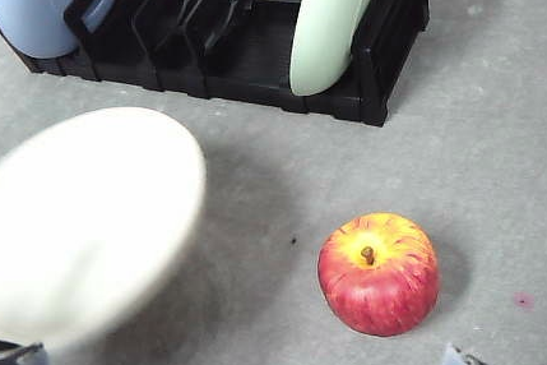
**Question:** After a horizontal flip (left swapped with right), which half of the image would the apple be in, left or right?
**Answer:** left

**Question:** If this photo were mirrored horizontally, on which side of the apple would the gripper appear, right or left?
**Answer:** right

